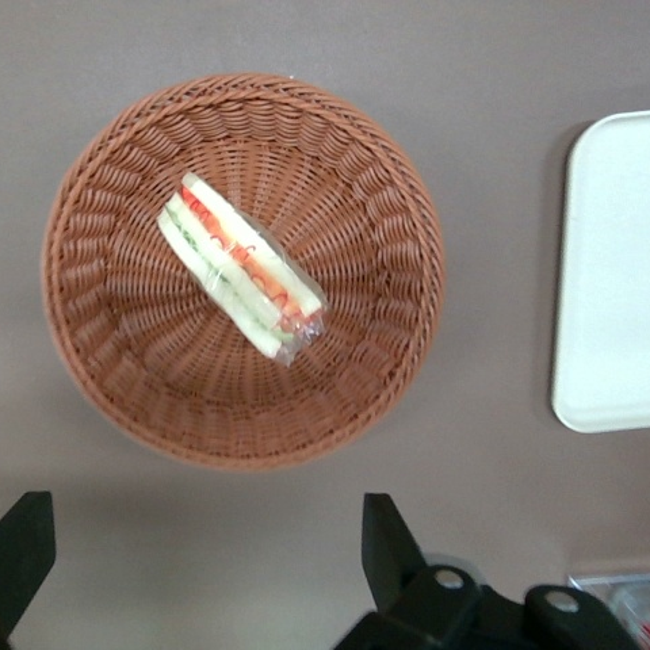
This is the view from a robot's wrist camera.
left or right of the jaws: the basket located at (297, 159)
right

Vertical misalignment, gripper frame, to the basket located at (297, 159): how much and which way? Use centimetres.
14.2cm up

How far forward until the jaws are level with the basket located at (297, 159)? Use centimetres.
26.1cm

